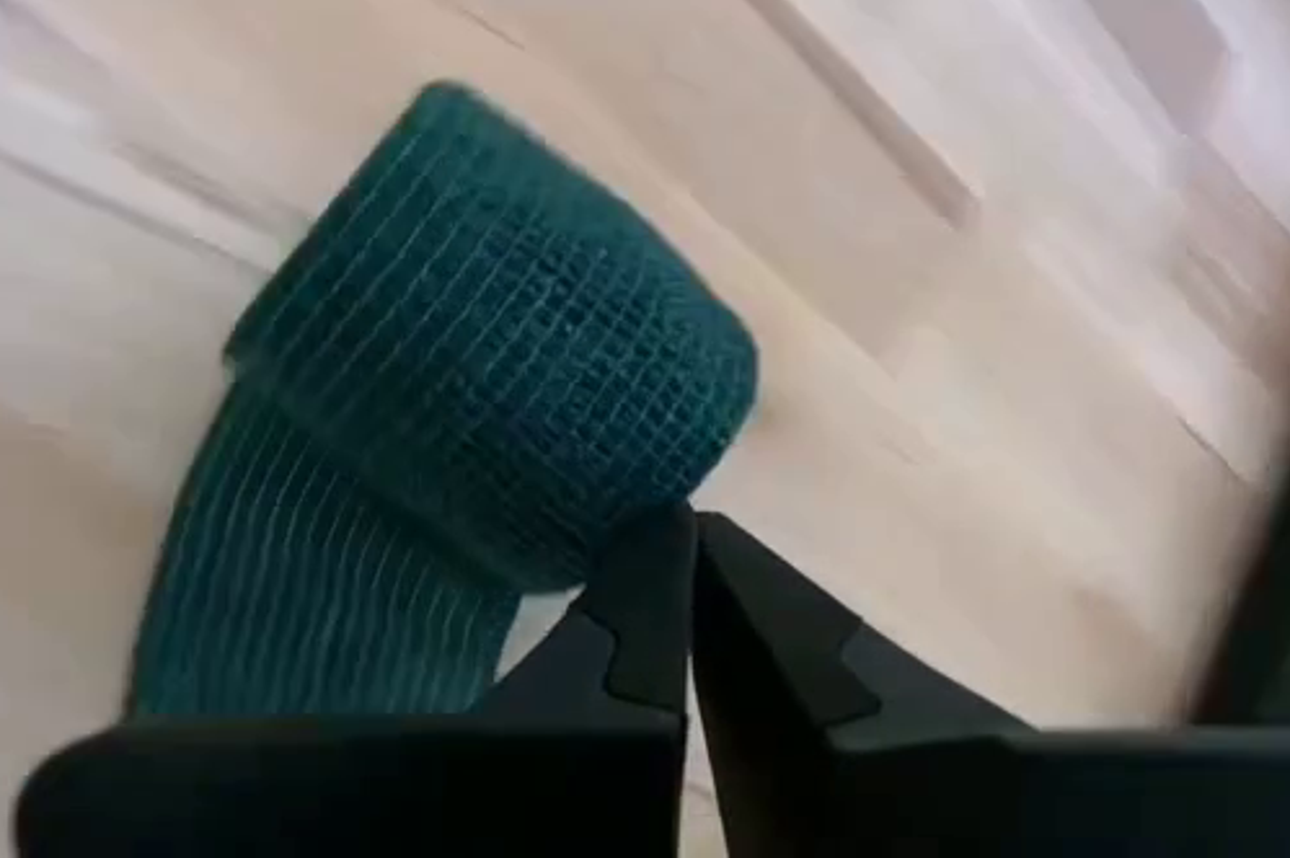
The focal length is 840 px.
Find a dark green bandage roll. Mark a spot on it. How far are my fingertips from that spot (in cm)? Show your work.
Where the fingertips would meet: at (693, 540), depth ≈ 10.9 cm
Dark green bandage roll: at (495, 363), depth ≈ 9.9 cm
Forward = object depth - fingertip depth = 9.9 - 10.9 = -1.0 cm
Right of the fingertips ≈ -2.4 cm
Down from the fingertips ≈ -2.3 cm
Distance = √(forward² + right² + down²) = √((-1.0)² + (-2.4)² + (-2.3)²) = 3.5 cm
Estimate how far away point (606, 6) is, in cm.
14.5
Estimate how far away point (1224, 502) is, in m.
0.21
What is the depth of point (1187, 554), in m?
0.20
